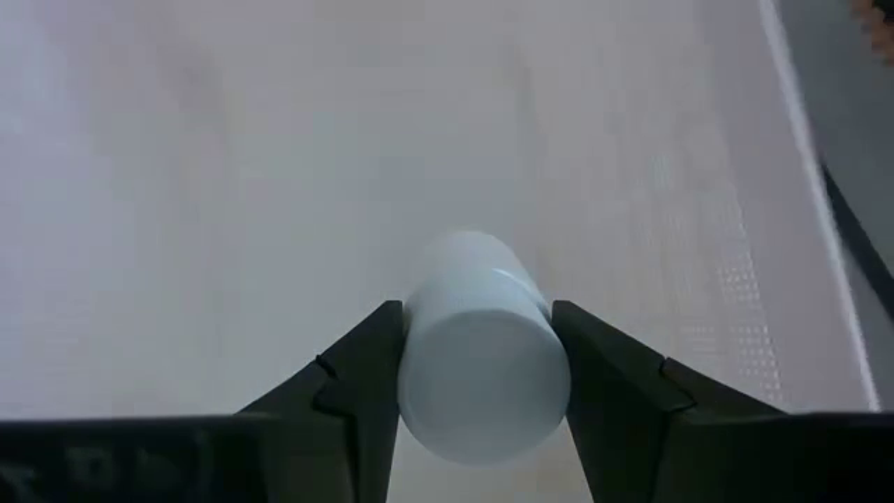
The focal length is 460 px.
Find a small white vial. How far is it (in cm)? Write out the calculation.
Location: (482, 351)
Endpoints: (405, 342), (566, 355)
Size in pixels = √((566 - 405)² + (355 - 342)²) = 162 px
Real size ≈ 3.3 cm
Distance = focal length · real size / size in pixels = 460 · 3.3 / 162 = 9.4 cm
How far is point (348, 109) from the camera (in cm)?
31.2
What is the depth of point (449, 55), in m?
0.313
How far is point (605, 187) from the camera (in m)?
0.284
